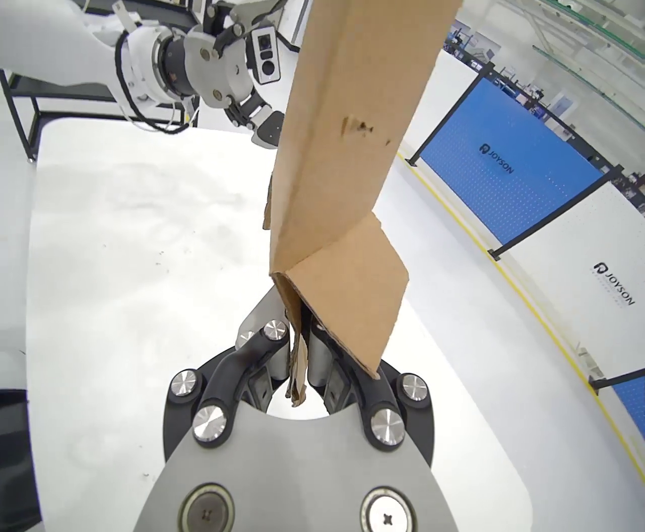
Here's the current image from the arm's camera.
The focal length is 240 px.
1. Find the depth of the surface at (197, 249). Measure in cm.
The surface at (197, 249) appears at a camera distance of 40.2 cm.
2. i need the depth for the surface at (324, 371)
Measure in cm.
From the viewpoint of this photo, the surface at (324, 371) is 9.2 cm away.
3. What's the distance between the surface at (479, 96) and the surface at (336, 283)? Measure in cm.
The actual distance between the surface at (479, 96) and the surface at (336, 283) is close to 305.8 cm.
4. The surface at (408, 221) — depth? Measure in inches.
The surface at (408, 221) has a depth from the camera of 80.9 in.
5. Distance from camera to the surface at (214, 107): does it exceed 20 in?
no
